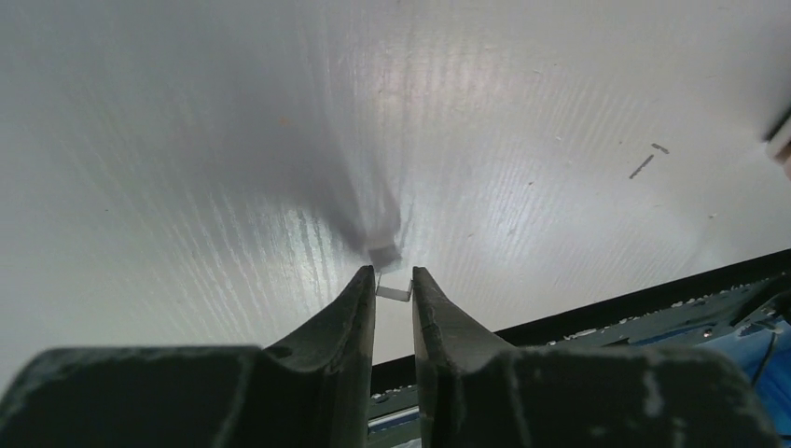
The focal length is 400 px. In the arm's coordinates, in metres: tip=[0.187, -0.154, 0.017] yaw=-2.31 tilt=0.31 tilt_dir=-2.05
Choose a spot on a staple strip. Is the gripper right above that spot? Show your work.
Staple strip: at (393, 293)
Going straight down, the gripper lands at: (385, 253)
Offset right in the picture ≈ 0.003 m
Offset up in the picture ≈ -0.028 m
Picture right, in the arm's axes = (cos(yaw), sin(yaw)) = (cos(-2.31), sin(-2.31)) = (-0.674, -0.739)
Picture up, in the arm's axes = (-sin(yaw), cos(yaw)) = (0.739, -0.674)
Move = offset right * picture right + offset up * picture up = 0.003 * (-0.674, -0.739) + (-0.028) * (0.739, -0.674) = (-0.023, 0.017) m
Goal = tip + move = (0.187, -0.154) + (-0.023, 0.017) = (0.164, -0.137) m
Length of the move = sqrt((-0.023)^2 + 0.017^2) = 0.029 m
Lined up (within 0.02 m)? 0.029 >= 0.02, so no
